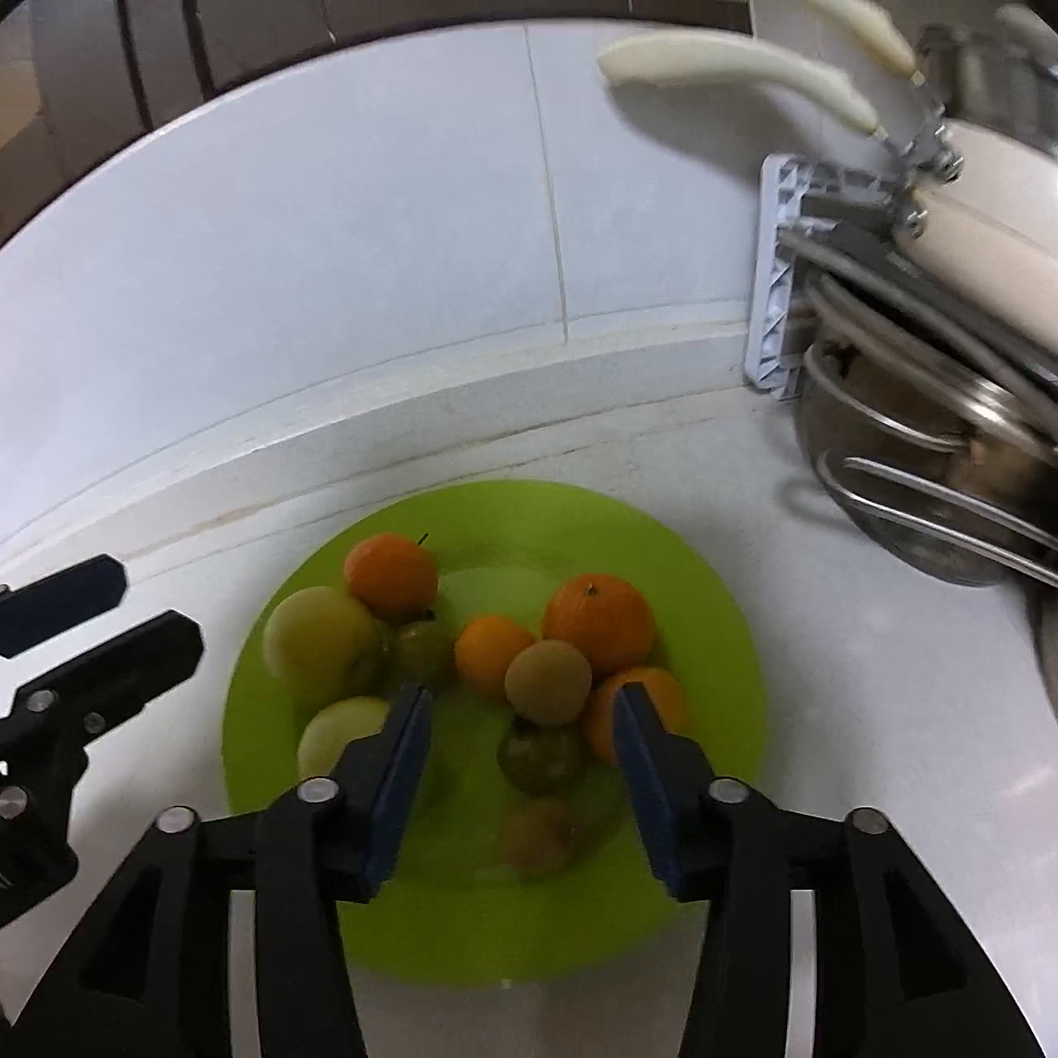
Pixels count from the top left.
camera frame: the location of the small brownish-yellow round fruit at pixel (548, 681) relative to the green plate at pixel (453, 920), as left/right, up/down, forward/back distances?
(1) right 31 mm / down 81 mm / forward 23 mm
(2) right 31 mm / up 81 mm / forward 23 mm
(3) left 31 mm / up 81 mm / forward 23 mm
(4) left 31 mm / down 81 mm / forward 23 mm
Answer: (2)
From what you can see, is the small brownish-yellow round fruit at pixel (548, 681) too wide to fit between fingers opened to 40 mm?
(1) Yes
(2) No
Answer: (2)
